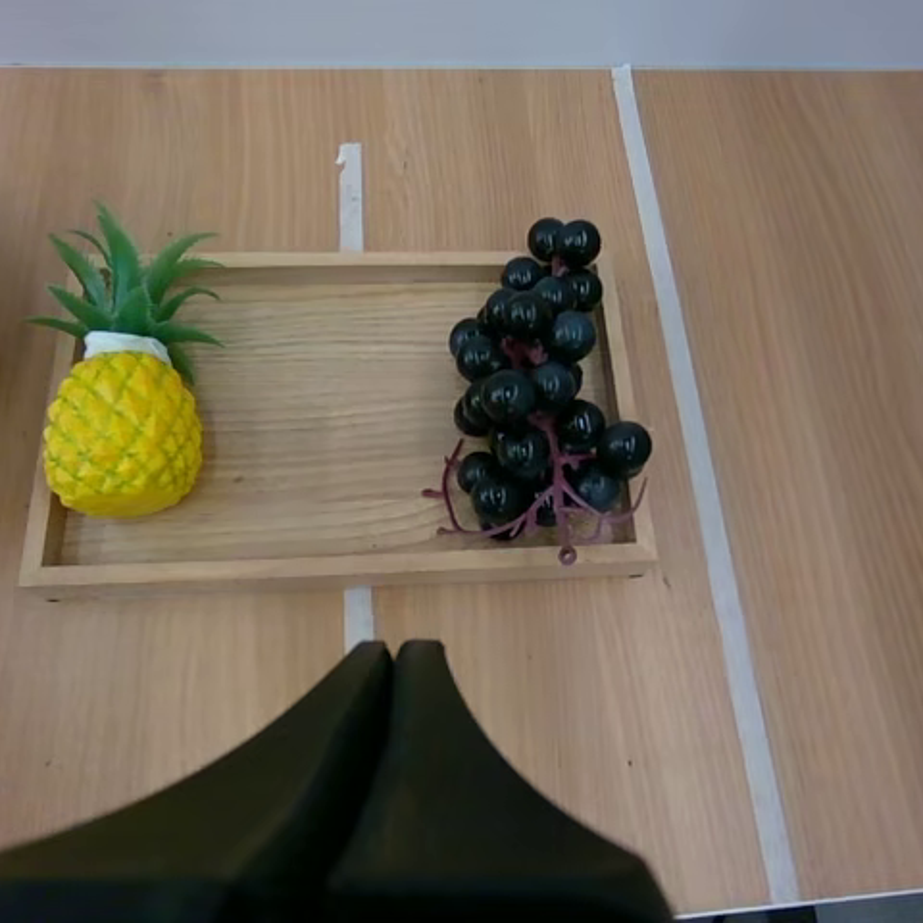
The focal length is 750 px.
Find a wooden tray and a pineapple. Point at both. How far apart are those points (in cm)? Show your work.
Wooden tray: pixel (329, 393), depth ≈ 35.3 cm
Pineapple: pixel (124, 433), depth ≈ 27.9 cm
Offset across the image ≈ 6.6 cm
Depth offset = 35.3 - 27.9 = 7.4 cm
Straight-line distance = √(offset across the image² + depth offset²) = √(6.6² + 7.4²) = 9.9 cm
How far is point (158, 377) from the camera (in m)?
0.296
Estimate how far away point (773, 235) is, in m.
0.416
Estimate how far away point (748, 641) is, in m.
0.333
